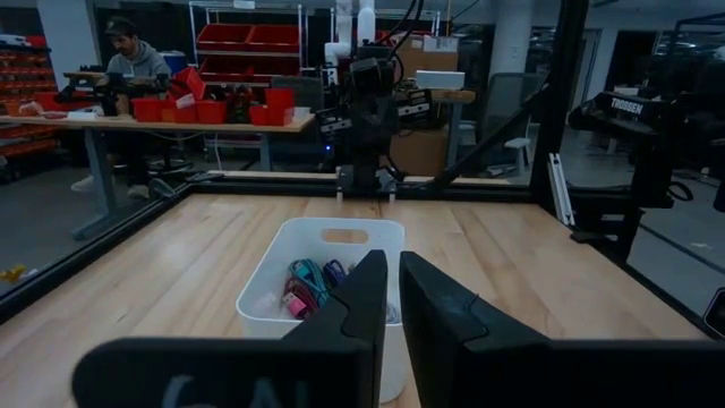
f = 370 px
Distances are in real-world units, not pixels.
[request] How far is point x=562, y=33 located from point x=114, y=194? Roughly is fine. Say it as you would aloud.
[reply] ten feet
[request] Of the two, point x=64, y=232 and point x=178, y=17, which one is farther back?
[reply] point x=178, y=17
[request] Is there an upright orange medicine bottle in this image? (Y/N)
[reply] N
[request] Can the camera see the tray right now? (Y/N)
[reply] Y
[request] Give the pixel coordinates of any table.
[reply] x=262, y=132
